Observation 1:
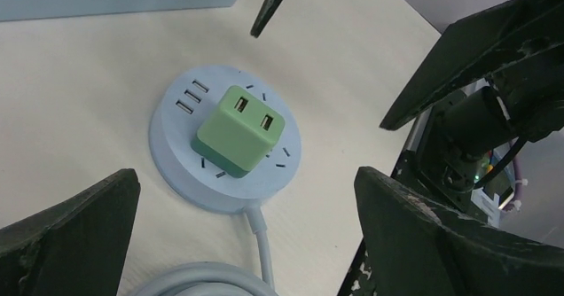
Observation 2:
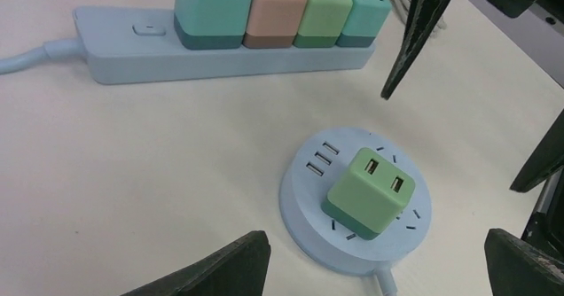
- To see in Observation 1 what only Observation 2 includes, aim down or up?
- Up.
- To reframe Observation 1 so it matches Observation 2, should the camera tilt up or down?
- Up.
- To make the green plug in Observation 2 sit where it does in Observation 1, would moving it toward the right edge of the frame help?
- No.
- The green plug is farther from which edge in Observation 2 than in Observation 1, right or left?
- Left.
